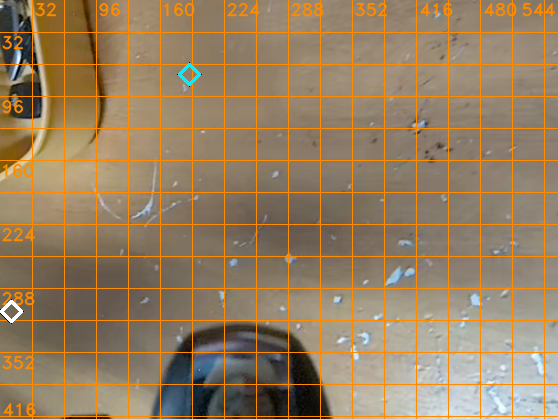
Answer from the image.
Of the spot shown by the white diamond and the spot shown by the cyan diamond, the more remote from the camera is the spot shown by the white diamond.
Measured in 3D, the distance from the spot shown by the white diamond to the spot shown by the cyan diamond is 34.8 cm.
